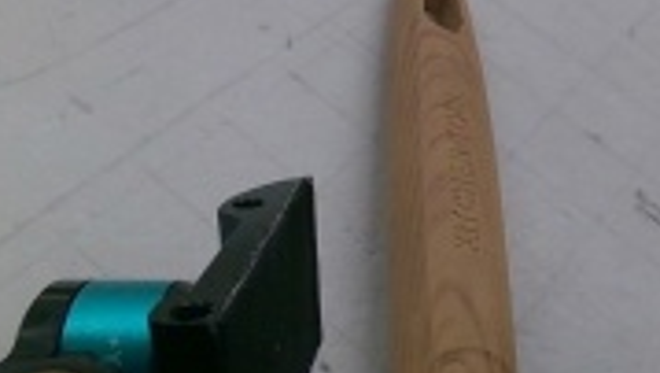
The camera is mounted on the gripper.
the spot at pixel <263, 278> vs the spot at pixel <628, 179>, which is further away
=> spot at pixel <628, 179>
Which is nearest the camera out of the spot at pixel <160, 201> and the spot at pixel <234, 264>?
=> spot at pixel <234, 264>
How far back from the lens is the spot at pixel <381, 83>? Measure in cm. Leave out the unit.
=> 18.5
